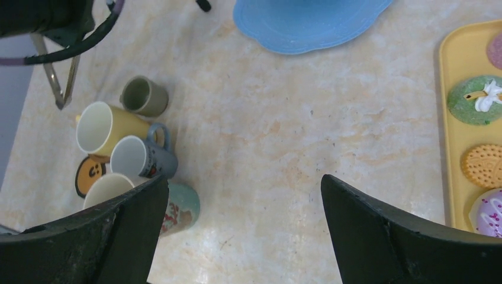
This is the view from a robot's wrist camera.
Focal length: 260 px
> In the picture, is moving to the green donut near (460, 106) from the centre a move away from or towards the left edge?
away from
> Pushed sideways the short way to the frame's border, which border does the green donut near (460, 106) hit, right or left?
right
